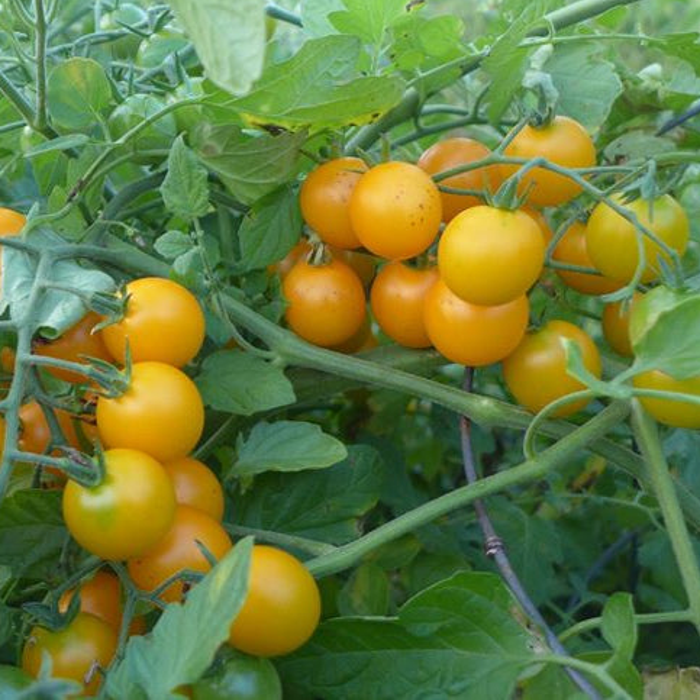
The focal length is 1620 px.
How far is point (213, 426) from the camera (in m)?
0.470
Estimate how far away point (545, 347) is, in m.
0.430
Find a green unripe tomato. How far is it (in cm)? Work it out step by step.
Position in the image: (241, 681)
Edges: (193, 687), (277, 677)
Size in pixels = sqrt((277 - 193)^2 + (687 - 677)^2) = 85 px
True size ≈ 2.0 cm
Depth = focal length * true size / size in pixels = 1620 * 2.0 / 85 = 38.1 cm
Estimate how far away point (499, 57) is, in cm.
43.9
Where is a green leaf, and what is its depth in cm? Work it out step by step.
Position in the image: (318, 89)
Edges: (212, 102), (400, 78)
Size in pixels = sqrt((400 - 212)^2 + (102 - 78)^2) = 190 px
True size ≈ 4.9 cm
Depth = focal length * true size / size in pixels = 1620 * 4.9 / 190 = 41.8 cm
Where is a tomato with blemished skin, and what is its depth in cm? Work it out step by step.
Position in the image: (121, 506)
Edges: (77, 541), (165, 473)
Size in pixels = sqrt((165 - 77)^2 + (541 - 473)^2) = 111 px
True size ≈ 2.6 cm
Depth = focal length * true size / size in pixels = 1620 * 2.6 / 111 = 37.9 cm
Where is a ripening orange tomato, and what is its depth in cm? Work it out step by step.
Position in the image: (276, 605)
Edges: (265, 655), (286, 552)
Size in pixels = sqrt((286 - 265)^2 + (655 - 552)^2) = 105 px
True size ≈ 2.5 cm
Depth = focal length * true size / size in pixels = 1620 * 2.5 / 105 = 38.6 cm
